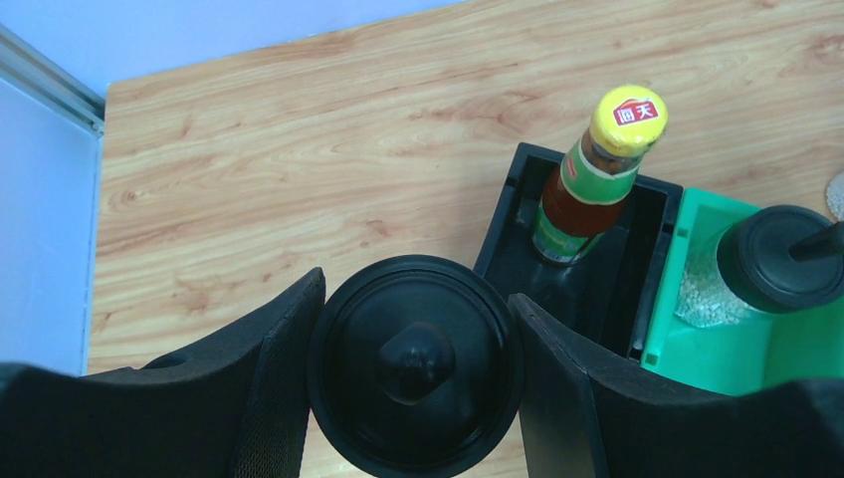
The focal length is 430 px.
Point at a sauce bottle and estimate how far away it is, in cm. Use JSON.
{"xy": [590, 183], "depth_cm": 23.4}
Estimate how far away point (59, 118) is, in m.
0.47
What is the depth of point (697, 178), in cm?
38.0
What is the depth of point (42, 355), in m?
0.40
